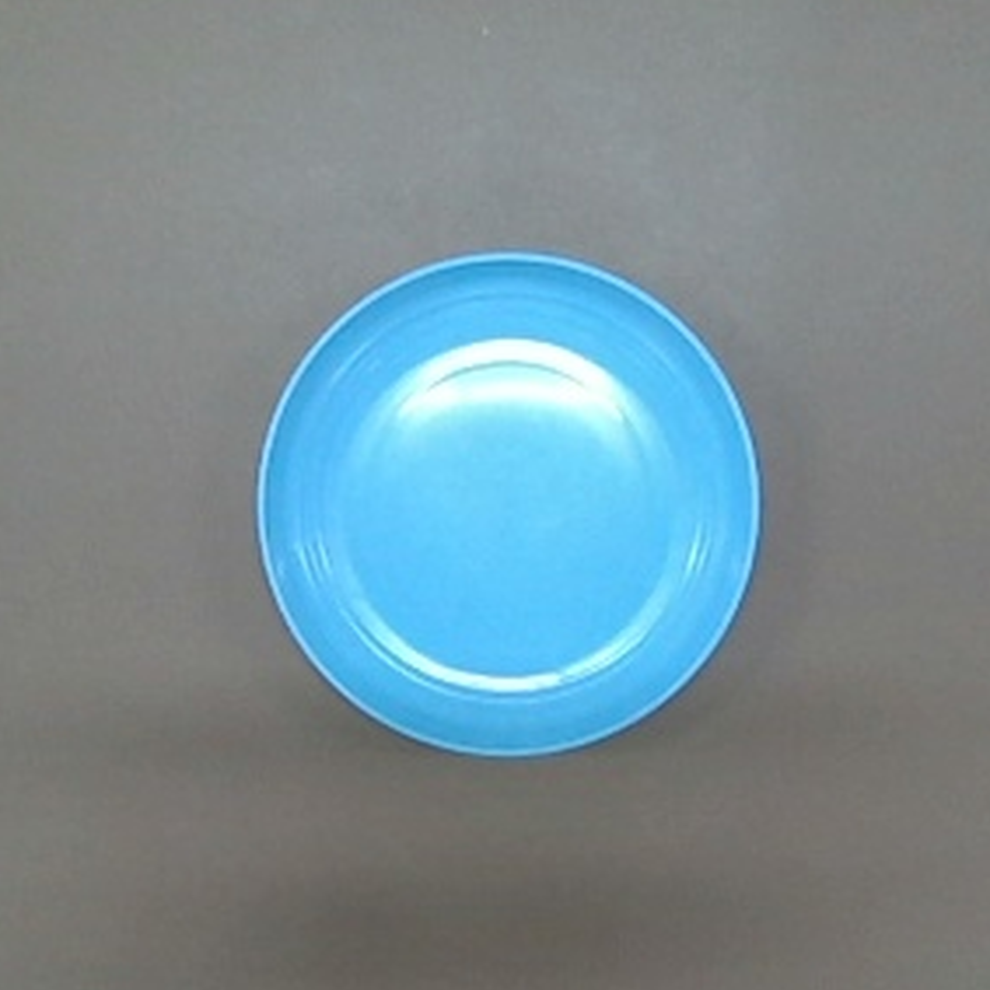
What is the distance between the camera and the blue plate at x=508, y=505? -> The z-distance from the camera to the blue plate at x=508, y=505 is 547 millimeters.
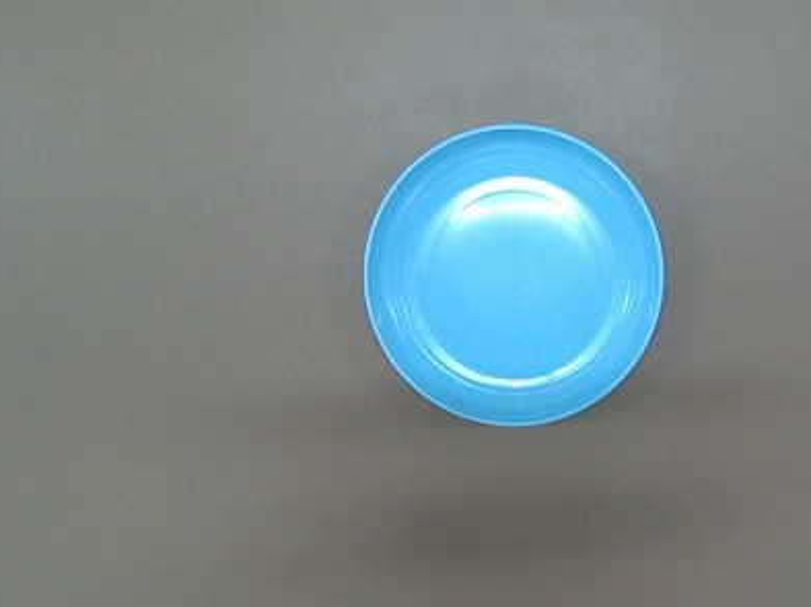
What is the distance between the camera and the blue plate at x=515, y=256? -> The z-distance from the camera to the blue plate at x=515, y=256 is 535 millimeters.
